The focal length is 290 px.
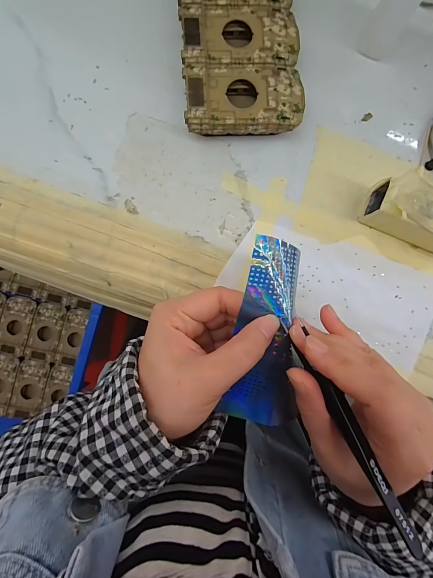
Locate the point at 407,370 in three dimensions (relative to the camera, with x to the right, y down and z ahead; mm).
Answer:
(163, 70, 249)

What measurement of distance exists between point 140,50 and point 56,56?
0.233 ft

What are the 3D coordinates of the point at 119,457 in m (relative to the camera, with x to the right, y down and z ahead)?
(-0.054, 0.093, 0.161)

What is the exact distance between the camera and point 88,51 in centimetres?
25.3

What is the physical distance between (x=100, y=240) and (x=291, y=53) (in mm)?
221

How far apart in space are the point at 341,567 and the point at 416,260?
23.7 cm

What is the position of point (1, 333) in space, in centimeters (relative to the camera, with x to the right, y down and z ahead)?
(-35.9, 7.4, 48.6)

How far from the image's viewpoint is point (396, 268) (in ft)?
0.828

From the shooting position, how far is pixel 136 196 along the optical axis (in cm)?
24.7

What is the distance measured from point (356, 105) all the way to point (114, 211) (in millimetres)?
235

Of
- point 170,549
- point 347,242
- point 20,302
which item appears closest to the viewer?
point 170,549

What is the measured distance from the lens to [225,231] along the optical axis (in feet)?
0.817

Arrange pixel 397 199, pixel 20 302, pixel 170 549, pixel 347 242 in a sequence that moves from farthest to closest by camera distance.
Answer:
1. pixel 20 302
2. pixel 347 242
3. pixel 397 199
4. pixel 170 549

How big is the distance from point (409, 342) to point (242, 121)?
23.2 cm

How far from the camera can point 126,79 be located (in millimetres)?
254

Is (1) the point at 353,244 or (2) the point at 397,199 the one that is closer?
(2) the point at 397,199

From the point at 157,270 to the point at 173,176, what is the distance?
0.084 m

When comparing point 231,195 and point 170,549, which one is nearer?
point 170,549

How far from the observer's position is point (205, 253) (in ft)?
0.800

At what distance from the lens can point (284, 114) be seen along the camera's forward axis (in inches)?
9.25

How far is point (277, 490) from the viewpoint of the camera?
24.3cm

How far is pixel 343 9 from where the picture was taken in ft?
0.897

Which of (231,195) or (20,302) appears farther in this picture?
(20,302)
